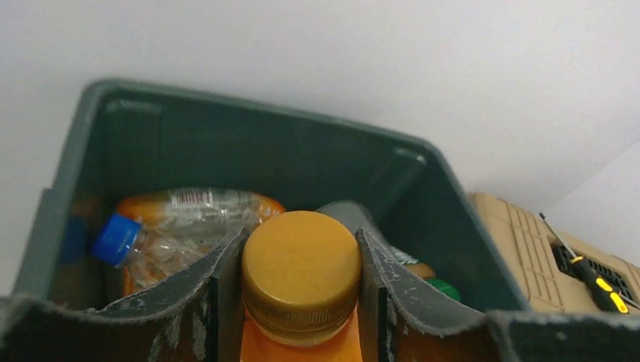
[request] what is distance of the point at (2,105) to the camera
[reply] 25.9 cm.
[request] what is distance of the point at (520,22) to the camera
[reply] 38.4 cm.
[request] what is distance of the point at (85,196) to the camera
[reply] 22.1 cm.
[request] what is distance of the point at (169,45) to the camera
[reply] 27.5 cm.
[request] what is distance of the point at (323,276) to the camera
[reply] 11.2 cm.
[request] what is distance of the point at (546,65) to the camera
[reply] 45.3 cm.
